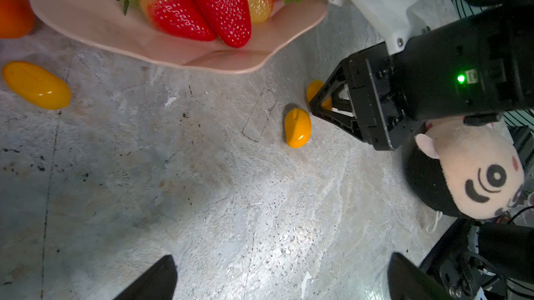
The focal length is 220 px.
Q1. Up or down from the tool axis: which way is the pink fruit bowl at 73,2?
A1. The gripper should go up.

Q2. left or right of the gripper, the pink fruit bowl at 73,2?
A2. Pretty sure it's left.

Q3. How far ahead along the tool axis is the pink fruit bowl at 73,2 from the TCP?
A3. 10.4 cm along the approach axis.

